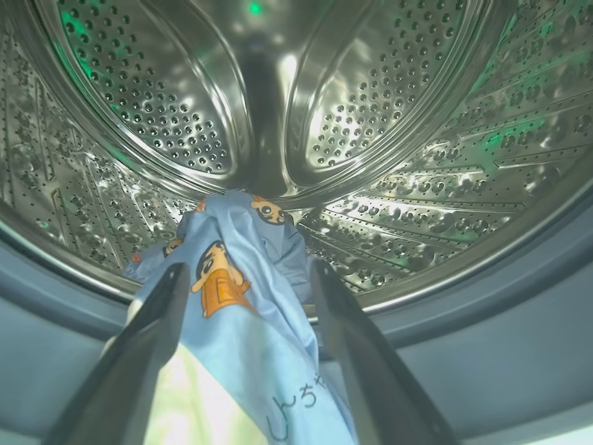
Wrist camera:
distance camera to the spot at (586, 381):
0.123m
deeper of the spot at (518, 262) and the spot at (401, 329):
The spot at (401, 329)
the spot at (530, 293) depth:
0.154m
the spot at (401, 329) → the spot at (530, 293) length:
0.066m
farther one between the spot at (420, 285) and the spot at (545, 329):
The spot at (420, 285)
